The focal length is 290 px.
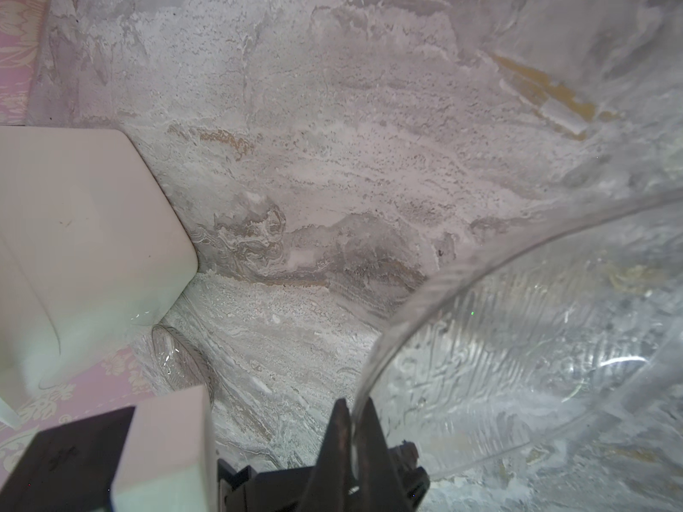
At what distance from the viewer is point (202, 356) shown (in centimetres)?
42.8

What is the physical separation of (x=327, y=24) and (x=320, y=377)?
26.6cm

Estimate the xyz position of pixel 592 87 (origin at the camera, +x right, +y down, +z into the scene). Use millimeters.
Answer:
(101, -64, 111)

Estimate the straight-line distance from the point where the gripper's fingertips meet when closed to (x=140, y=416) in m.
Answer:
0.068

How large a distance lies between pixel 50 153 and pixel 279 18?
0.831 feet

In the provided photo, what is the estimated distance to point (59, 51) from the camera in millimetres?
366

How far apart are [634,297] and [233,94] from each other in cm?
27.3

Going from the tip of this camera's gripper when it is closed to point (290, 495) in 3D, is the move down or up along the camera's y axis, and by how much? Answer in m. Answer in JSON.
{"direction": "down", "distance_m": 0.053}

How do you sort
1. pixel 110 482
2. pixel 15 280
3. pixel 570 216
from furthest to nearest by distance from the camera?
pixel 15 280 > pixel 570 216 > pixel 110 482

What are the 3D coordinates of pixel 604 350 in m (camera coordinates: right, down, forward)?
(0.131, 0.044, 0.139)

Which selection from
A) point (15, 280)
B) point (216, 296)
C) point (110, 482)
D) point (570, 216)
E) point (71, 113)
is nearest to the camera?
point (110, 482)

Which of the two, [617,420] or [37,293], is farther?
[37,293]

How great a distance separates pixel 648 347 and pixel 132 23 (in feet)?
1.422

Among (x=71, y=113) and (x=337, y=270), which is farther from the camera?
(x=71, y=113)

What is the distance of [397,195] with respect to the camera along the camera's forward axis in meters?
0.175

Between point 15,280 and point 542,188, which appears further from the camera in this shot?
point 15,280

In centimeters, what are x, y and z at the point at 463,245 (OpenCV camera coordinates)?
(7.0, -0.6, 16.2)

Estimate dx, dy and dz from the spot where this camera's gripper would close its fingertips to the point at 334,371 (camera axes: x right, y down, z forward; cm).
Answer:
(-0.9, 5.2, 17.4)

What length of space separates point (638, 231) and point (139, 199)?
15.49 inches

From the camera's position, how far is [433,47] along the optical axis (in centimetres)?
13.8

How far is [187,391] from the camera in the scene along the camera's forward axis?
0.106m

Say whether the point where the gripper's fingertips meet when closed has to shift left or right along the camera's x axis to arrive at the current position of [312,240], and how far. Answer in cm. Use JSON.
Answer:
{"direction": "left", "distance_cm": 2.5}

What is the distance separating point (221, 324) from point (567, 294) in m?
0.350

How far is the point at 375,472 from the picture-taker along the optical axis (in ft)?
0.213

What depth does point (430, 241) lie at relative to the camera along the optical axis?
0.173m

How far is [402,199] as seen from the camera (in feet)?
0.570

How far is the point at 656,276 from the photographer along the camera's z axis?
119 mm
